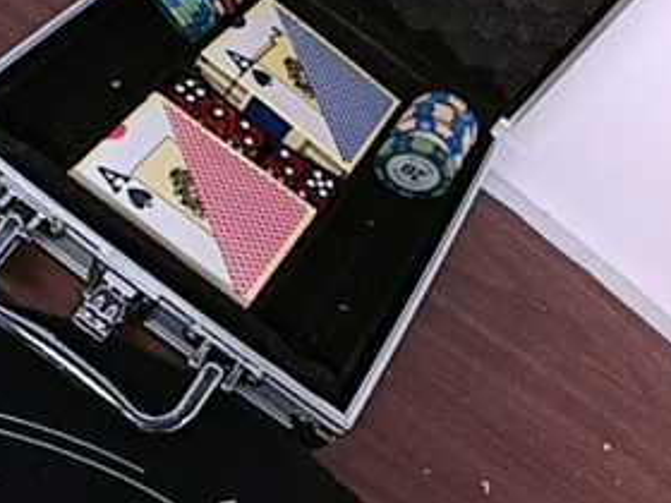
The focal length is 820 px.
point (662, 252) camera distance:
477 mm
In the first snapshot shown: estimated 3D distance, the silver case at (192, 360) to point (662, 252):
311 mm
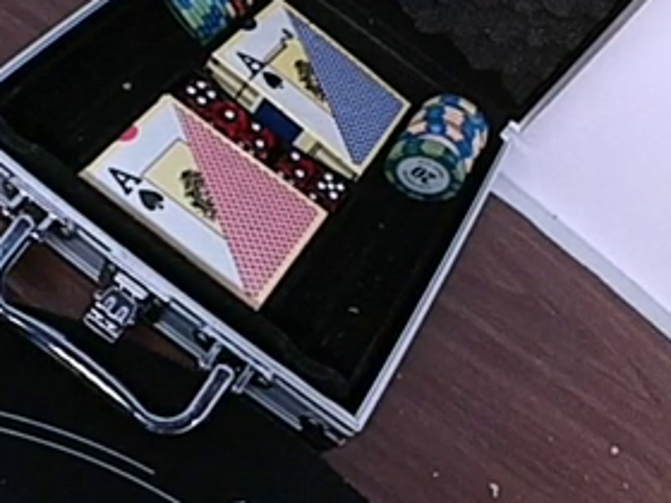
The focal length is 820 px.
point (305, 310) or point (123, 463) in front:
point (123, 463)
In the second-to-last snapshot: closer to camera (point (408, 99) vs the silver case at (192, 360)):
the silver case at (192, 360)
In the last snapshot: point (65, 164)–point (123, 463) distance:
121 mm
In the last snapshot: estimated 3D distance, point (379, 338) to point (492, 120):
153 mm
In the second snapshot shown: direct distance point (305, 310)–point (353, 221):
59 mm
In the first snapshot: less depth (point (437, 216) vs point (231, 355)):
point (231, 355)
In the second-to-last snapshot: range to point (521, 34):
398 mm
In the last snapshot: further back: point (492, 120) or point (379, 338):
point (492, 120)
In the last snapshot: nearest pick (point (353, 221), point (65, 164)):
point (65, 164)
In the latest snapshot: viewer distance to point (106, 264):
300 mm
